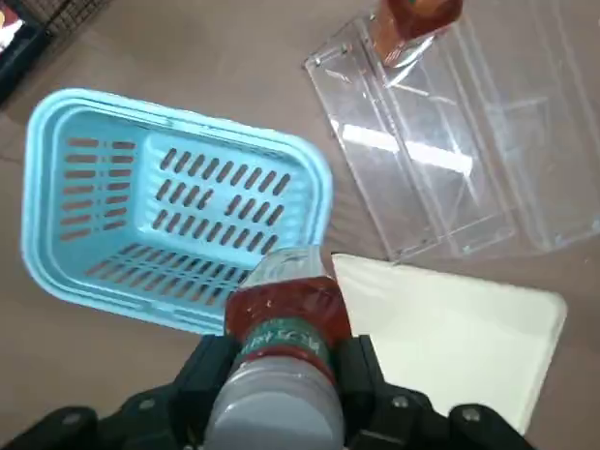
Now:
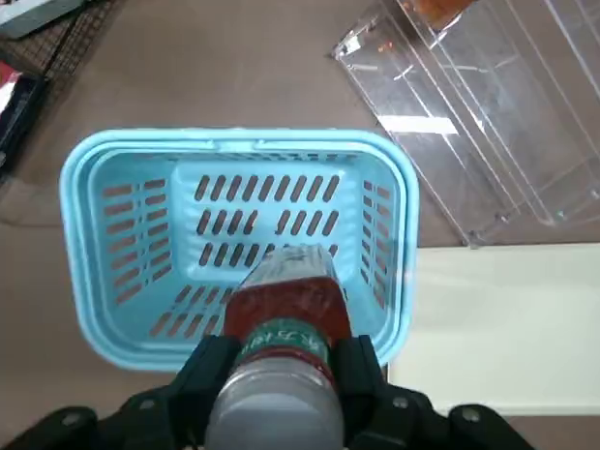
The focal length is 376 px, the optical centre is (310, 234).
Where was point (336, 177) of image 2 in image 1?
[287, 176]
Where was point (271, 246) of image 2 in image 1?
[219, 224]
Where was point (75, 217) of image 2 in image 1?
[36, 155]
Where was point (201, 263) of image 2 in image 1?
[154, 226]
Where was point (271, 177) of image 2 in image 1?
[231, 163]
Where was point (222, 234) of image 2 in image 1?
[177, 204]
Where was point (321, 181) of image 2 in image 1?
[274, 176]
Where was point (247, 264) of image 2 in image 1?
[195, 236]
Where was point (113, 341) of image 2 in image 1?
[49, 270]
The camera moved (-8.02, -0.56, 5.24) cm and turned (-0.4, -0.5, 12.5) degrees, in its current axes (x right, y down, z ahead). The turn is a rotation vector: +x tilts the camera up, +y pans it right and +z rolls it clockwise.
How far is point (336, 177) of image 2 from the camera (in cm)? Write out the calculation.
Same point in image 1: (287, 176)
Lens distortion: small
Corrected for the turn = (287, 176) rotated by (0.4, 0.5, -12.5) degrees = (278, 179)
Shift in x = 278 − 336 = -58 px
Pixels from centre = 278 − 310 = -32 px
Depth = (focal length × move right − pixels from centre × move ahead) ÷ shift = (376 × (-8.02) − (-32) × 5.24) ÷ (-58) = (-3015.52 − (-167.68)) ÷ (-58) = -2847.84 ÷ (-58) = 49.1 cm
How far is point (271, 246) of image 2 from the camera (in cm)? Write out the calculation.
Same point in image 1: (219, 224)
Lens distortion: small
Corrected for the turn = (219, 224) rotated by (0.4, 0.5, -12.5) degrees = (222, 241)
Shift in x = 222 − 271 = -49 px
Pixels from centre = 222 − 310 = -88 px
Depth = (focal length × move right − pixels from centre × move ahead) ÷ shift = (376 × (-8.02) − (-88) × 5.24) ÷ (-49) = (-3015.52 − (-461.12)) ÷ (-49) = -2554.4 ÷ (-49) = 52.1 cm
